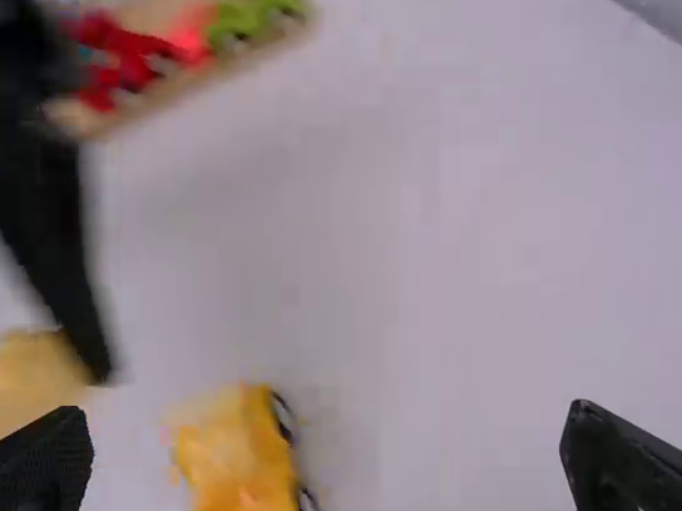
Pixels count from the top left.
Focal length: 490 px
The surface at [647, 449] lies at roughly 7.4 centimetres from the camera.
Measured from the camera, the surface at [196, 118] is 42.6 centimetres away.
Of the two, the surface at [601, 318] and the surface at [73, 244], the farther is the surface at [601, 318].
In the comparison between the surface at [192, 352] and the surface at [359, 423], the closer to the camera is the surface at [359, 423].
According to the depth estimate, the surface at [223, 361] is 30.4 centimetres from the camera.
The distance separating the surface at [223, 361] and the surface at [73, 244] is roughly 18.3 centimetres.
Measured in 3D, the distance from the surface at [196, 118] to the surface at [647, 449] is 41.9 centimetres.
